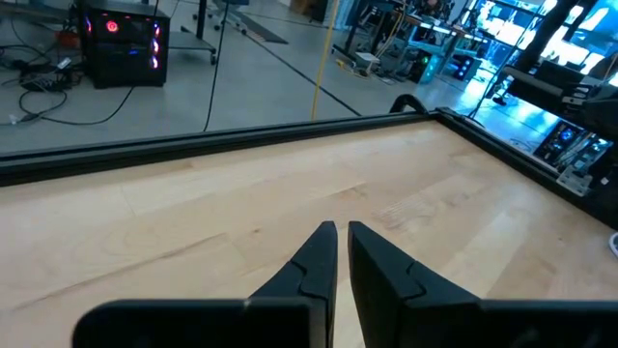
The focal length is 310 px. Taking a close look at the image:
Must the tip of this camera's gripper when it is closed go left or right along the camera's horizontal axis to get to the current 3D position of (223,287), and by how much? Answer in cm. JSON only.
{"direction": "left", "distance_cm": 7.9}

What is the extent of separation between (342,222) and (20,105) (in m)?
2.12

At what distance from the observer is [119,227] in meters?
0.26

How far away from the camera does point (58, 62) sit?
2.05 metres

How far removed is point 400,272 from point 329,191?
1.046ft

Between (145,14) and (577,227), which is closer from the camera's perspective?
(577,227)

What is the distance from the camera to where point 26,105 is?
168.2 cm

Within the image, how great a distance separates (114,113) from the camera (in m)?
1.86

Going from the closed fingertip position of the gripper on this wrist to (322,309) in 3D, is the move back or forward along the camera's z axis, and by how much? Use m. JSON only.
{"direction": "back", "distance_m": 0.062}

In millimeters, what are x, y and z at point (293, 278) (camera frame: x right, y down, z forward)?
(-4, 21, 66)

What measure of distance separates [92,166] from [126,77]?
7.298 ft

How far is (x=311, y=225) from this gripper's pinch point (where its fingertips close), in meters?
0.22

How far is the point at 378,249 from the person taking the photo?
0.08 meters

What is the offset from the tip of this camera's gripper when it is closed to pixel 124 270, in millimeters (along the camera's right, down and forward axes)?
(-149, 50, 120)

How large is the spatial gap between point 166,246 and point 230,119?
1957mm

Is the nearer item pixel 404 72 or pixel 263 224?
pixel 263 224

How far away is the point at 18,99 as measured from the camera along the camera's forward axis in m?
1.71

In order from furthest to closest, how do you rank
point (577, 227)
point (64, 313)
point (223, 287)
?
point (577, 227) > point (223, 287) > point (64, 313)

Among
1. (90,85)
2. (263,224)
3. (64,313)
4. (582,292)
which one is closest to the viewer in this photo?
(64,313)

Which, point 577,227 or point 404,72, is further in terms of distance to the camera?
point 404,72

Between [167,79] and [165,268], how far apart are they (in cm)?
251.8

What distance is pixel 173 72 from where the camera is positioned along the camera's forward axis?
8.285 feet

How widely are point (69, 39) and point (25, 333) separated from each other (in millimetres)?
2832

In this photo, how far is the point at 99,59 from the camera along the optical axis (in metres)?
1.98

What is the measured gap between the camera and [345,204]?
37.7cm

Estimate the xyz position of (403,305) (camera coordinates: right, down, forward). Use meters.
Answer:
(0.017, 0.024, 0.058)

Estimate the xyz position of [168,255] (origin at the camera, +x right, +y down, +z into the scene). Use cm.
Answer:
(-11.5, 6.3, 25.0)
